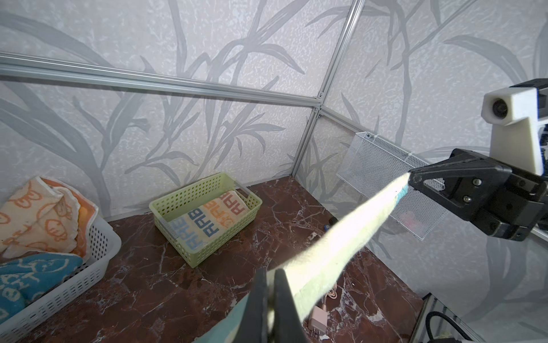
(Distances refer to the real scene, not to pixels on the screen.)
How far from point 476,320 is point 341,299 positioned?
45.0 cm

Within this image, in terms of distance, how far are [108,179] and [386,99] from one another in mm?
945

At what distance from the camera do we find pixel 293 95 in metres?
0.800

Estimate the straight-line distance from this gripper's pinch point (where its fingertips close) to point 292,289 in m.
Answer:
0.012

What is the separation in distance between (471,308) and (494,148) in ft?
2.240

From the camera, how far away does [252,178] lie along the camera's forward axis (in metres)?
0.926

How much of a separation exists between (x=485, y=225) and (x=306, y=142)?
809mm

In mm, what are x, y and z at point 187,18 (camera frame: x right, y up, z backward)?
(-205, 340, -459)

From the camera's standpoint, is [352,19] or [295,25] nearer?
[295,25]

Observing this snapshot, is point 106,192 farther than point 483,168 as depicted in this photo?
Yes

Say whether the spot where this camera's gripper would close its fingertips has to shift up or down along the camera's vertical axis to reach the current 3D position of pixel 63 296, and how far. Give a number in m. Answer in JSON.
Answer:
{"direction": "down", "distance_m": 0.171}

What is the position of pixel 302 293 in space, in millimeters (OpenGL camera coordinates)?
(16, -60, -101)

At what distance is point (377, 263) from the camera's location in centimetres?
73.1

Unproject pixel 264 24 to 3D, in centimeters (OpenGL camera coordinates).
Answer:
(-2.6, 41.1, -57.8)

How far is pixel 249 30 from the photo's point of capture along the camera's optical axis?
56.1cm

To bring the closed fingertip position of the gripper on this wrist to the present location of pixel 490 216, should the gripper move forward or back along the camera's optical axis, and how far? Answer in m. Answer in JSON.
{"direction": "forward", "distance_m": 0.118}

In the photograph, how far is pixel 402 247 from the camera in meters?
0.736

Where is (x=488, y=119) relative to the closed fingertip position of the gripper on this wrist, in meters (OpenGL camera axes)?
(0.248, 0.106, -0.125)

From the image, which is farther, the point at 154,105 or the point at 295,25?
the point at 295,25

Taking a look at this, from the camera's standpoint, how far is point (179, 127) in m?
0.590

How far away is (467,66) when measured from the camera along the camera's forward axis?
55.5 centimetres

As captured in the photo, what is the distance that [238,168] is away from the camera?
0.836 meters

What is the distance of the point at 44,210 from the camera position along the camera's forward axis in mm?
439

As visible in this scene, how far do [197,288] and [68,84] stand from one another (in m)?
0.512

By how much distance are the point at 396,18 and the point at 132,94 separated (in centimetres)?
85.6

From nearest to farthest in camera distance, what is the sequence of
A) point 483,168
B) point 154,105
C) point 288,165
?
point 483,168 → point 154,105 → point 288,165

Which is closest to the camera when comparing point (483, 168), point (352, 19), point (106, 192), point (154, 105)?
point (483, 168)
